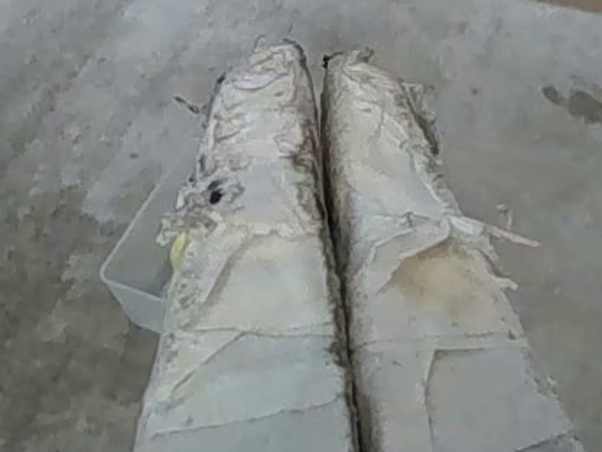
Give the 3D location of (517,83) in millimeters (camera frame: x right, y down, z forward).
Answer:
(231, -156, 1015)

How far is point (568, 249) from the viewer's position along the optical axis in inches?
34.69

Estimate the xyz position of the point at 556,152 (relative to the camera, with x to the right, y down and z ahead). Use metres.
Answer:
(0.254, -0.075, 0.952)

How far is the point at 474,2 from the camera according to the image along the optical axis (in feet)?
3.61

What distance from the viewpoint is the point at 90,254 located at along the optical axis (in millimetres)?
895

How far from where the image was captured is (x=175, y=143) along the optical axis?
0.98 m

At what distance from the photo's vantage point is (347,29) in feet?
3.53

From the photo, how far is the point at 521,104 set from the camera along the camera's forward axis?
39.11 inches

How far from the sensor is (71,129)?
1000mm

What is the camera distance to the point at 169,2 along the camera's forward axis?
3.698 ft

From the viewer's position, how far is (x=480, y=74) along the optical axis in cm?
102.3
